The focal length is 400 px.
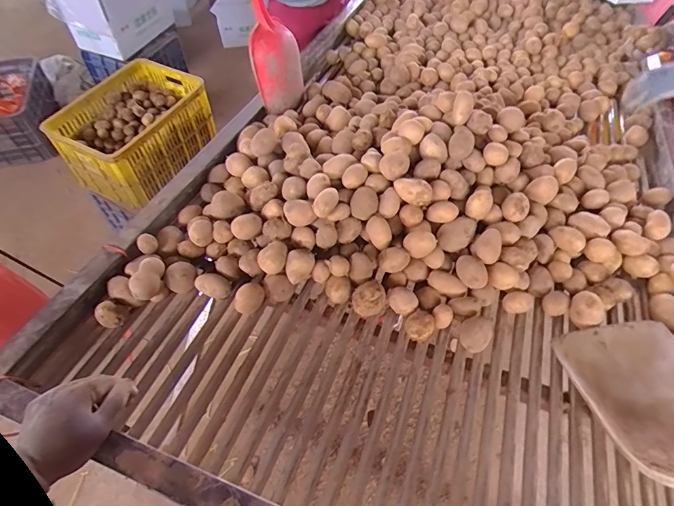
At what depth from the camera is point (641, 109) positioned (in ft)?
3.380

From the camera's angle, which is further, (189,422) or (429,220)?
(429,220)

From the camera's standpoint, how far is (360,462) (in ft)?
1.812

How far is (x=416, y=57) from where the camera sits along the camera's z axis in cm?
113.6

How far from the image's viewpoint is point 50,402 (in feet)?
1.521

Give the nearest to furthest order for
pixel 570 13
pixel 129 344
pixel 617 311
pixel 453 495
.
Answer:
pixel 453 495, pixel 129 344, pixel 617 311, pixel 570 13

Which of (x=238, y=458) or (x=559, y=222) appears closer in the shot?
(x=238, y=458)

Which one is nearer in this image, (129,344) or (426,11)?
(129,344)

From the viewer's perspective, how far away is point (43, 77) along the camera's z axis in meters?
2.102

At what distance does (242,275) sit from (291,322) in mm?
118

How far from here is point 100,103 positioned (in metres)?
1.489

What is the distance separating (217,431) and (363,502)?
220 mm

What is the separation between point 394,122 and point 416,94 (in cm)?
20.0

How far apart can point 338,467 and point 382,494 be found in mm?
66

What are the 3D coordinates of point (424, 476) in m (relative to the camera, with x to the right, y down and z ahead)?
(0.119, 0.302, 0.542)

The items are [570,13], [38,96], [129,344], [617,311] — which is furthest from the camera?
[38,96]

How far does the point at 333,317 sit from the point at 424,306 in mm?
158

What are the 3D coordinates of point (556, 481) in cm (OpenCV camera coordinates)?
(30.1, 31.4, 55.1)

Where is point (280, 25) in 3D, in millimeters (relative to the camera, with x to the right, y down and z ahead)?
(-135, -547, 966)

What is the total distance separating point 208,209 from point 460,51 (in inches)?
37.33

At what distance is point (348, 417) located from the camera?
591mm

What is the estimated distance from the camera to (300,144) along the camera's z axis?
0.787 metres

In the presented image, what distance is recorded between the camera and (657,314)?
69.1 cm
